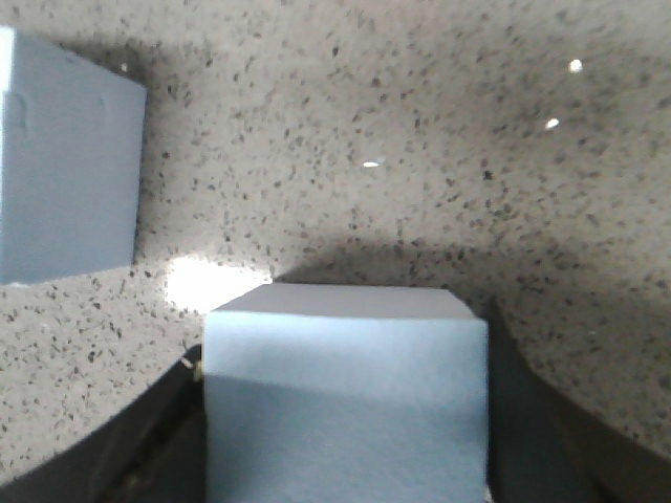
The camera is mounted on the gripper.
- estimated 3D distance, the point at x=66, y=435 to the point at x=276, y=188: 4.5 inches
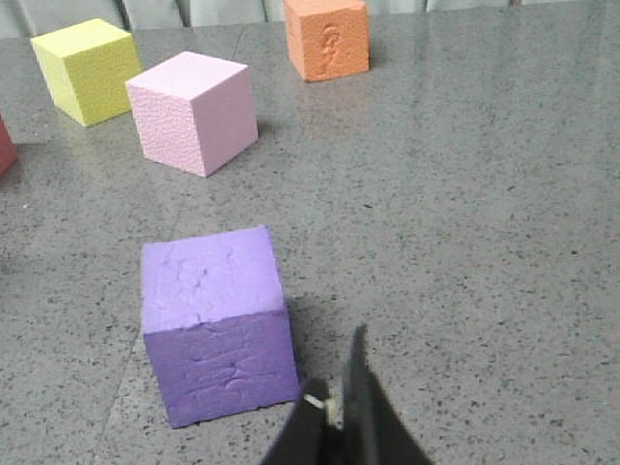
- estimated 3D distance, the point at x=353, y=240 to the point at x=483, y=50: 12.0 inches
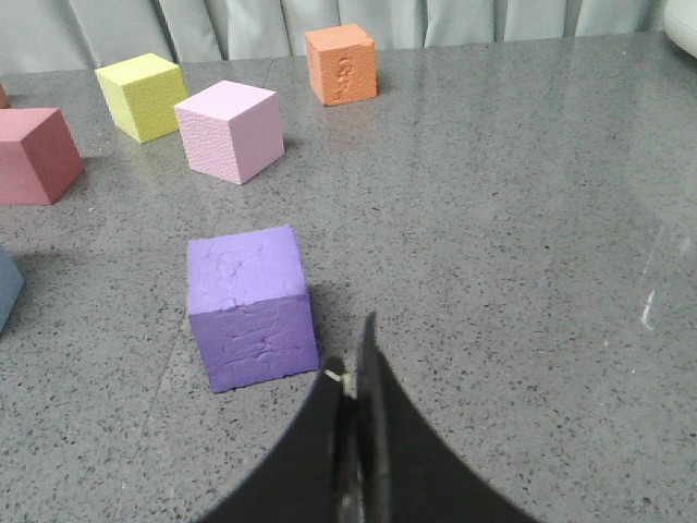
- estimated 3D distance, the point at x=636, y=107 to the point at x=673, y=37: 5.7 inches
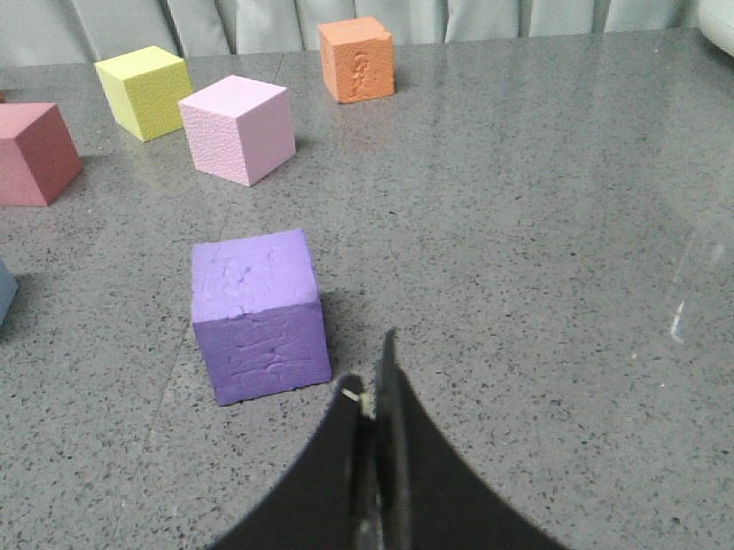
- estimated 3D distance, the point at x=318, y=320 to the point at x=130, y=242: 8.0 inches
